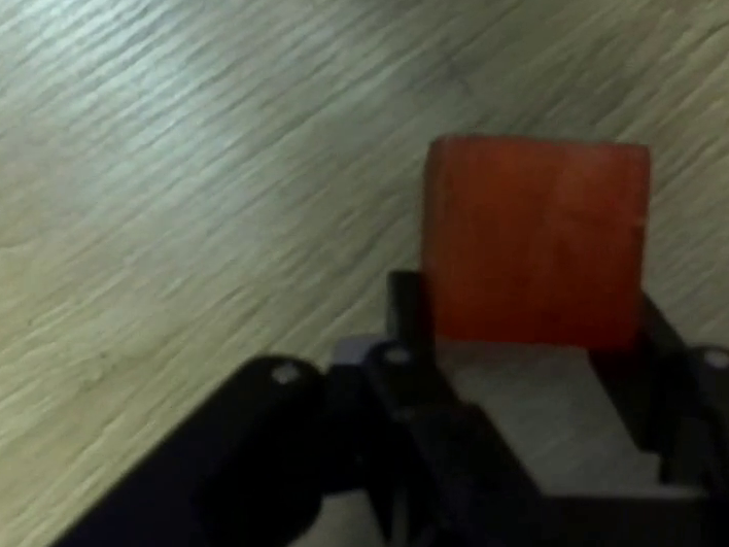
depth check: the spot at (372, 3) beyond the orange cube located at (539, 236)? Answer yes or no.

yes

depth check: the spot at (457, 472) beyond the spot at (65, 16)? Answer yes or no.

no

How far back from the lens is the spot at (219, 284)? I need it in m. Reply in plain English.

It's about 0.180 meters away.

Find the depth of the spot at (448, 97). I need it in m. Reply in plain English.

Approximately 0.183 meters.

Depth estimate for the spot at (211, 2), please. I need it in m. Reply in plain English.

Approximately 0.177 meters.

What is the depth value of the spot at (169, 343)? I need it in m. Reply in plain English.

Around 0.180 meters.

